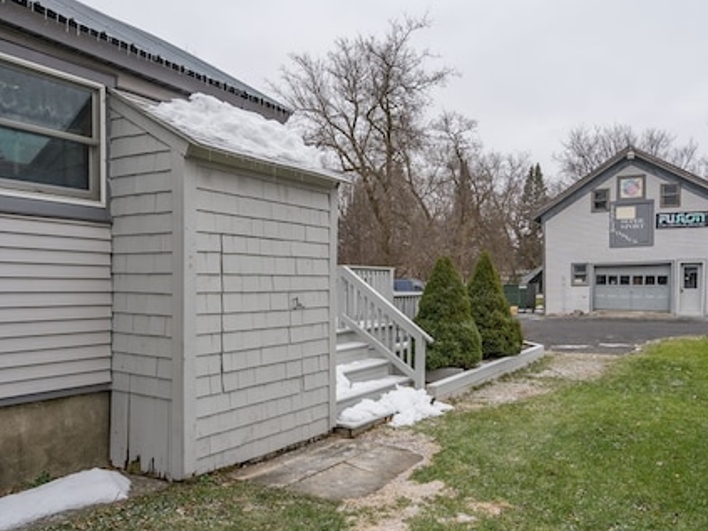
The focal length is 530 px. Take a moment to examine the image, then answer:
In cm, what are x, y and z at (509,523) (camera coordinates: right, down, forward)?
(91, 151, 307)

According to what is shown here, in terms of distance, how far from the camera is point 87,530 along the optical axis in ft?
10.4

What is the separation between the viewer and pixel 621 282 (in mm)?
21181

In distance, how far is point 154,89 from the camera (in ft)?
15.5

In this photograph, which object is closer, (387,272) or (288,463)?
(288,463)

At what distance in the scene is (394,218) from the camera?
23089 mm

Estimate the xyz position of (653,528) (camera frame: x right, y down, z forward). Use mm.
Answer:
(1707, 1494, 2938)

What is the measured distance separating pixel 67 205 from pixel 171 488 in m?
2.14

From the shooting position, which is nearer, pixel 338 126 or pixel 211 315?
pixel 211 315

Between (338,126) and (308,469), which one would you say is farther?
(338,126)

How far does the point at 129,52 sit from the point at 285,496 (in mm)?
3617

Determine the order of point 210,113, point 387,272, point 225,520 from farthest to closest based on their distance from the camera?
point 387,272 > point 210,113 > point 225,520

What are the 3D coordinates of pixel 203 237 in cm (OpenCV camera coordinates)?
(-109, -21, 398)

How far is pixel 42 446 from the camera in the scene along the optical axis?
388 cm

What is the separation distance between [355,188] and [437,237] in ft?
16.1

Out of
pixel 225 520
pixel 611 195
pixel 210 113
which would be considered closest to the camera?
pixel 225 520

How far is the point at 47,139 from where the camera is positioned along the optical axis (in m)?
4.02

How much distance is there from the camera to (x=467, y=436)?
498 cm

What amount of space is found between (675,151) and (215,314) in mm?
40469

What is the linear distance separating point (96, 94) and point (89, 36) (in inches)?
16.5

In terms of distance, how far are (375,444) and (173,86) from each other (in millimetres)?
3675

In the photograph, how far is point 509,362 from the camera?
27.9ft

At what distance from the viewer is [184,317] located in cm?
383
